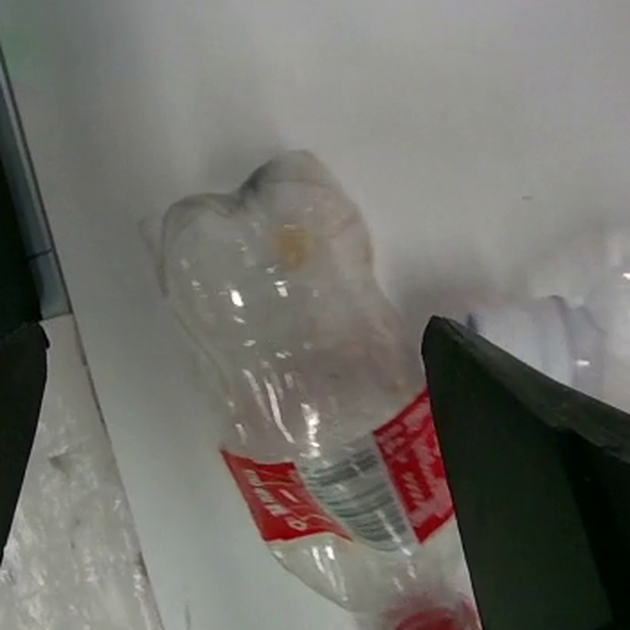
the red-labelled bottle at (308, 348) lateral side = Right.
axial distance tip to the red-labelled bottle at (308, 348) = 1.0 cm.
